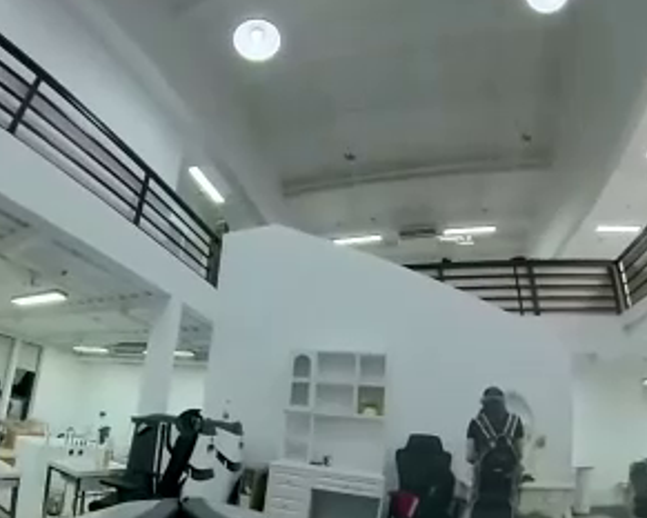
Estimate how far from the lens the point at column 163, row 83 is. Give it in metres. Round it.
3.9
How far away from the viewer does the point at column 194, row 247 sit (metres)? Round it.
4.2
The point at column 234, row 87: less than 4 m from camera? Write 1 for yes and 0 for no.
0
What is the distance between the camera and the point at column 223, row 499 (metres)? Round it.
2.5
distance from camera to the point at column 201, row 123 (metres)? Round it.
4.6
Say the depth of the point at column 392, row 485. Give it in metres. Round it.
2.8
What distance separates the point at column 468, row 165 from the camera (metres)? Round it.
6.6
